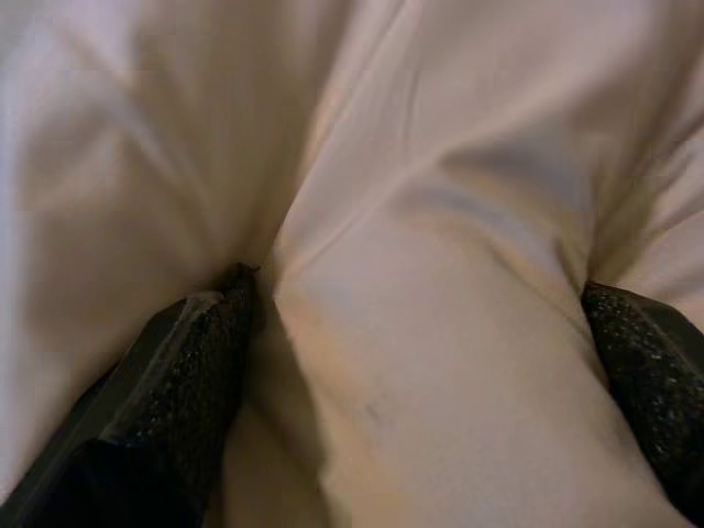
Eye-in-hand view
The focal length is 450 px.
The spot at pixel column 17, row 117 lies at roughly 3.0 inches from the camera.
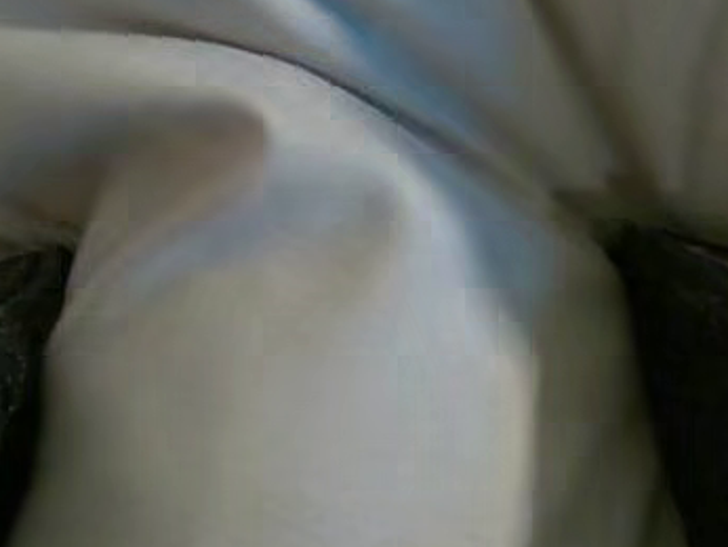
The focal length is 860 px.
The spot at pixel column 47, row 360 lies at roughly 3.2 inches from the camera.
